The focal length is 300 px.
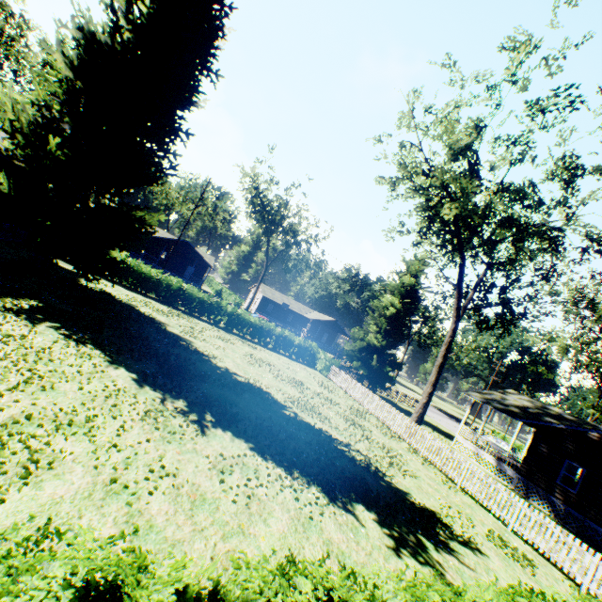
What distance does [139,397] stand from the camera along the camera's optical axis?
8.42 m

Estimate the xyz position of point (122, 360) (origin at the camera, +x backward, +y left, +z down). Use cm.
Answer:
(-1019, 603, 202)

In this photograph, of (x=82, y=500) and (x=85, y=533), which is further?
(x=82, y=500)

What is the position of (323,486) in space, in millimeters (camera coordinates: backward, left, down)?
(-8508, -625, 5251)

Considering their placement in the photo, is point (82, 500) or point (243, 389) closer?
point (82, 500)

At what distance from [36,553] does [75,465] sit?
3.84 meters

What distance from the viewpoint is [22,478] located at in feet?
14.7

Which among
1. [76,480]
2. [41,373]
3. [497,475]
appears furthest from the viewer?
[497,475]

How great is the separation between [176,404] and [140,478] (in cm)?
348

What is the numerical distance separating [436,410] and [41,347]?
57.6 metres

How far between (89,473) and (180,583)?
13.0ft

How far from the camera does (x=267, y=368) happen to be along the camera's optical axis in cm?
1991

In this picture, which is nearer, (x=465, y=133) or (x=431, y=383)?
(x=465, y=133)

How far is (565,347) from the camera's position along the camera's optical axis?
129 feet

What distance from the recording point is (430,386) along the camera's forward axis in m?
20.2

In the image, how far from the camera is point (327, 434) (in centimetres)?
1312

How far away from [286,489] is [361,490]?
10.7ft

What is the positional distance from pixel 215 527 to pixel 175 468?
5.10ft

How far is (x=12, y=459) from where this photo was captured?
4738mm

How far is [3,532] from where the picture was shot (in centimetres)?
210

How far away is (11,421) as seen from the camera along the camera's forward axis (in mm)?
5441

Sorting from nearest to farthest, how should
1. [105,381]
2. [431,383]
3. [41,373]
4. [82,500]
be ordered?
[82,500] → [41,373] → [105,381] → [431,383]

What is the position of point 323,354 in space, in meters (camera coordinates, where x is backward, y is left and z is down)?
(-29.67, -2.18, 5.24)
